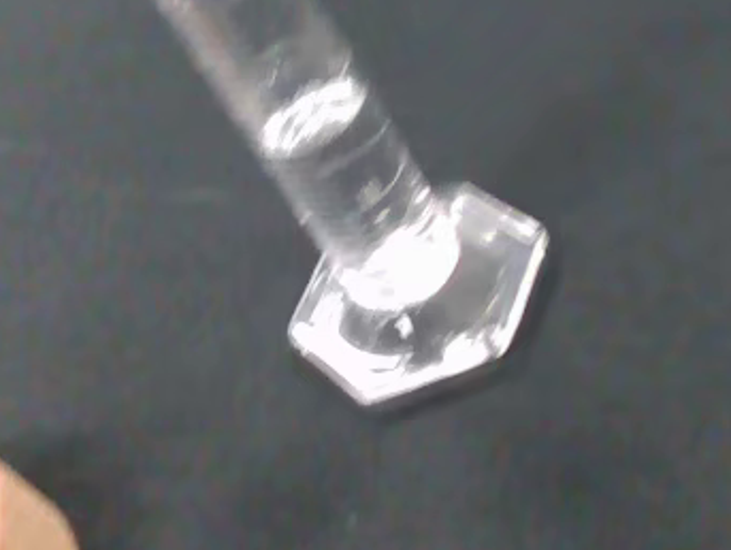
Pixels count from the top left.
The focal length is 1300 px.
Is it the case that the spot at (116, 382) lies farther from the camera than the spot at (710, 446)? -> yes
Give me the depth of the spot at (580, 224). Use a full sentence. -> The depth of the spot at (580, 224) is 29.7 centimeters.
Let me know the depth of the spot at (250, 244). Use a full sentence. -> From the lens, the spot at (250, 244) is about 33.9 centimeters away.
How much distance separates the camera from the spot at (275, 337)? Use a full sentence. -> The z-distance from the camera to the spot at (275, 337) is 31.3 centimeters.
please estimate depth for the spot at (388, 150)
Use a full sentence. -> The distance between the lens and the spot at (388, 150) is 26.7 centimeters.
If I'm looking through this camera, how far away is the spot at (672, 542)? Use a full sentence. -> The spot at (672, 542) has a depth from the camera of 23.6 centimeters.
